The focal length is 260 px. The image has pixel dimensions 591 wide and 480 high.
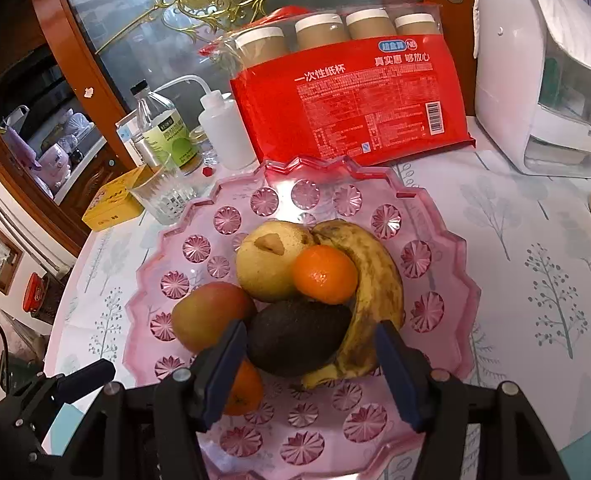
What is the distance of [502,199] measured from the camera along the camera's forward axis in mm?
232

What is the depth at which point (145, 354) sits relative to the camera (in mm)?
172

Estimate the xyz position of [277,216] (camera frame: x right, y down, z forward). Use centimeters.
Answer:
(-1.9, -2.4, 26.0)

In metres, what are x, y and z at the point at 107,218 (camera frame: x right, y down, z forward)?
(-0.380, -0.051, 0.413)

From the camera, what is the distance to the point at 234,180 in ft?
0.843

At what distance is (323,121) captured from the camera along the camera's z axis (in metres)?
0.250

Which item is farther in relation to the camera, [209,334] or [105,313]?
[105,313]

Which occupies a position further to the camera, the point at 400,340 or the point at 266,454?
the point at 266,454

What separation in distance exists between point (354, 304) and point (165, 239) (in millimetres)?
190

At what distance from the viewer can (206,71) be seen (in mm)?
390

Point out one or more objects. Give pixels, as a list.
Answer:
- pink faceted glass bowl [439,226]

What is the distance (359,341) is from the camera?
0.500ft

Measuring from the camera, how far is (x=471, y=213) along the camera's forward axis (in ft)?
0.768

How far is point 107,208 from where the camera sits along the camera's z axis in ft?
1.306

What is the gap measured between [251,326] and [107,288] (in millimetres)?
311

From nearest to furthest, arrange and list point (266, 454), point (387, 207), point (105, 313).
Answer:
point (266, 454) < point (387, 207) < point (105, 313)

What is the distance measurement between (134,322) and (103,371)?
58 millimetres

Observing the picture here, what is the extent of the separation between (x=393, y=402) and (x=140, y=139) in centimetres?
52.6
